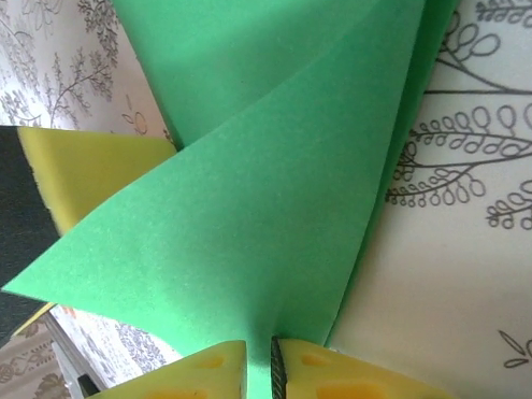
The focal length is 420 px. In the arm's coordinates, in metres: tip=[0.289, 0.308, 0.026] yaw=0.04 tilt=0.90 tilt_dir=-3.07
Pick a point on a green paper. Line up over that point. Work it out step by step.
Green paper: pixel (273, 47)
Spot straight below the gripper: (265, 356)
Error right in the picture ≈ -0.009 m
Error up in the picture ≈ 0.063 m
Picture right, in the arm's axes = (cos(yaw), sin(yaw)) = (cos(0.04), sin(0.04)) = (0.999, 0.040)
Picture up, in the arm's axes = (-sin(yaw), cos(yaw)) = (-0.040, 0.999)
Move = error right × picture right + error up × picture up = -0.009 × (0.999, 0.040) + 0.063 × (-0.040, 0.999) = (-0.012, 0.063) m
Goal = tip + move = (0.289, 0.308) + (-0.012, 0.063) = (0.277, 0.371) m
Length of the move = √((-0.012)² + 0.063²) = 0.064 m
Lined up to begin with (within 0.02 m)? 0.064 ≥ 0.02, so no
